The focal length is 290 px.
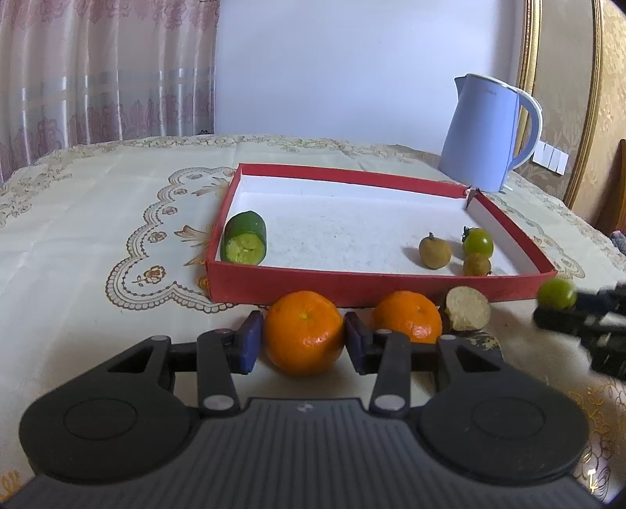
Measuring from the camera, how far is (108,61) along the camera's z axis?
59.8cm

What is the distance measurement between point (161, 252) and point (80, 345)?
10.8cm

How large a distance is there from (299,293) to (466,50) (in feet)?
3.864

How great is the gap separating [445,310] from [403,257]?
0.303 ft

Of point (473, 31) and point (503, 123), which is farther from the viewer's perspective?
point (473, 31)

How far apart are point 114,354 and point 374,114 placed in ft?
3.826

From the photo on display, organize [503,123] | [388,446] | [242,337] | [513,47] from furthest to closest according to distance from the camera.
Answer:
[513,47], [503,123], [242,337], [388,446]

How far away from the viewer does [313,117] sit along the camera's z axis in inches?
44.01

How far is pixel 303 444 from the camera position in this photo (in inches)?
1.89

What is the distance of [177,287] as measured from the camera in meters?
0.191

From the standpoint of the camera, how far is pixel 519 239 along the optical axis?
27.2cm

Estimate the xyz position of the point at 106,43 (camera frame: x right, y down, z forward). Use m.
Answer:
(-0.606, -0.621, 0.559)

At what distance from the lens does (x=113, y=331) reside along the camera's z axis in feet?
0.492

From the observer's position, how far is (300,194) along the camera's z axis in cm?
33.8

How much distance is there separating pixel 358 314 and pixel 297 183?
19.2 centimetres

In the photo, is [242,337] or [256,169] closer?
[242,337]

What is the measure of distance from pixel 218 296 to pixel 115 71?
35.39 inches

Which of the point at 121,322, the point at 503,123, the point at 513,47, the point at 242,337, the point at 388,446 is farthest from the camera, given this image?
the point at 513,47

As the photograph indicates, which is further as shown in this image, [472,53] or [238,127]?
[238,127]

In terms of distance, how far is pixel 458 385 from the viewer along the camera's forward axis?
61 mm

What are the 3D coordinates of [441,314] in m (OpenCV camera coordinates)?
(0.089, 0.043, 0.173)

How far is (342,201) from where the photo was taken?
1.100ft

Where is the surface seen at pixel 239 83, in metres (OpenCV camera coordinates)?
(-0.287, -0.712, 1.102)
